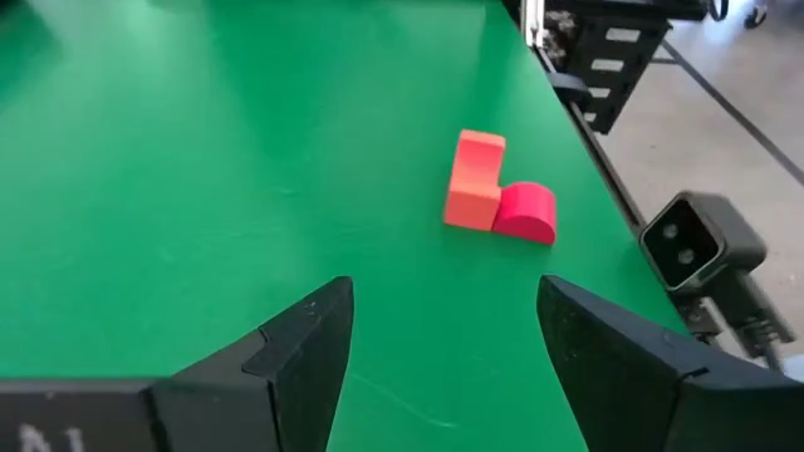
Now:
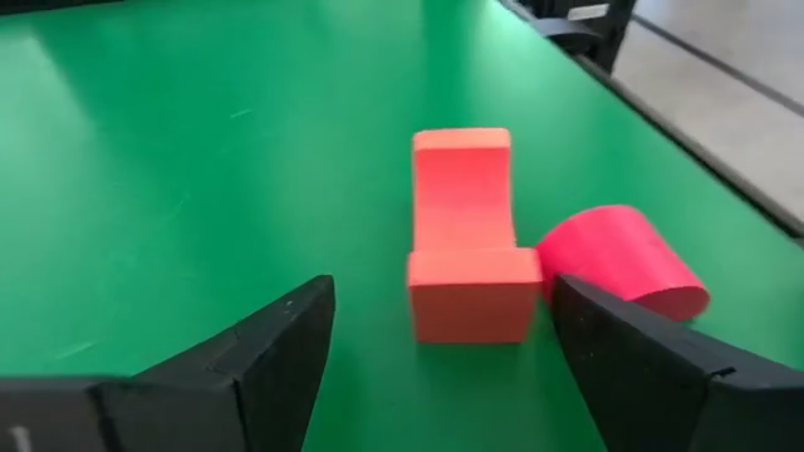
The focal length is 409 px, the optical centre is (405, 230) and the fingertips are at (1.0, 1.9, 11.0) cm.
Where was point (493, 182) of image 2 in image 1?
[487, 162]
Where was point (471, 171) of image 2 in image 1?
[479, 155]
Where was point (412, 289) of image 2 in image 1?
[450, 192]
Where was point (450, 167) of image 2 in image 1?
[470, 152]
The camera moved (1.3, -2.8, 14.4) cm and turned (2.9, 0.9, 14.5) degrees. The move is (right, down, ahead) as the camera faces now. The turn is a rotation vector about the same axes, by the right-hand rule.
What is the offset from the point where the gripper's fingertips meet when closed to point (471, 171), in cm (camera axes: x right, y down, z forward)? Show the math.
Same point in image 1: (479, 155)
Lens distortion: small, but the point shifts too little to triangulate reliably
Depth ≈ 11.2 cm
Right of the camera = (x − centre x) × depth ÷ focal length = (471 − 405) × 11.2 ÷ 409 = 1.8 cm
Down from the camera = (y − centre y) × depth ÷ focal length = (171 − 230) × 11.2 ÷ 409 = -1.6 cm
Offset = (right, down, depth) − fingertips = (1.8, -1.6, 11.2) − (1.0, 1.9, 11.0) = (0.8, -3.5, 0.2) cm
Would closing now pinch that exact spot? no
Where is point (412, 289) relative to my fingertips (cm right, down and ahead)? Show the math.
Same point in image 1: (450, 192)
Lens distortion: small
Corrected for the turn = (450, 192) rotated by (-2.9, -0.9, -14.5) degrees = (435, 203)
Disparity in y = 203 − 289 = -86 px
Pixels from centre = 203 − 230 = -27 px
Depth = (focal length × move down − pixels from centre × move ahead) ÷ disparity = (409 × (-2.8) − (-27) × 14.4) ÷ (-86) = (-1145.2 − (-388.8)) ÷ (-86) = -756.4 ÷ (-86) = 8.8 cm
Right of the camera = (x − centre x) × depth ÷ focal length = (412 − 405) × 8.8 ÷ 409 = 0.2 cm
Down from the camera = (y − centre y) × depth ÷ focal length = (289 − 230) × 8.8 ÷ 409 = 1.3 cm
Offset = (right, down, depth) − fingertips = (0.2, 1.3, 8.8) − (1.0, 1.9, 11.0) = (-0.8, -0.6, -2.2) cm
Would closing now pinch that exact spot? maybe
